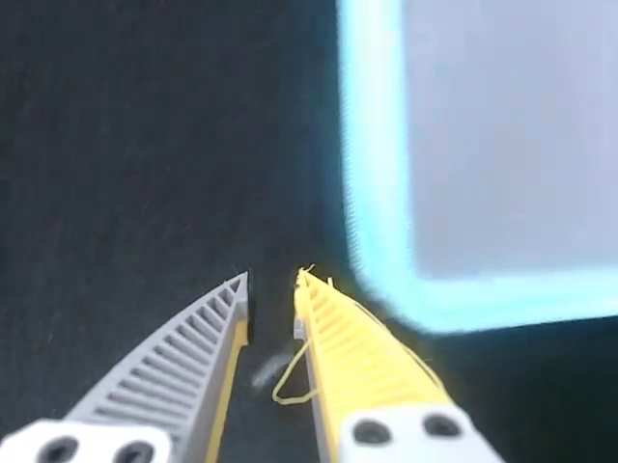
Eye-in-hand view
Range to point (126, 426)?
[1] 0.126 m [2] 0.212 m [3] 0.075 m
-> 3
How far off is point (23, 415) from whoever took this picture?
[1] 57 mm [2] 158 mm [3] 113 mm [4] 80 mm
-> 2
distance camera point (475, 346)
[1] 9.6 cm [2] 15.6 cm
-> 2
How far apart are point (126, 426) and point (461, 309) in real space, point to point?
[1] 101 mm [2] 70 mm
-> 1
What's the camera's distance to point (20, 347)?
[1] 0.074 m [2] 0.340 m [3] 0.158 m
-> 3
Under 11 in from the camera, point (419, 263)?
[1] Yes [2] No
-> 1
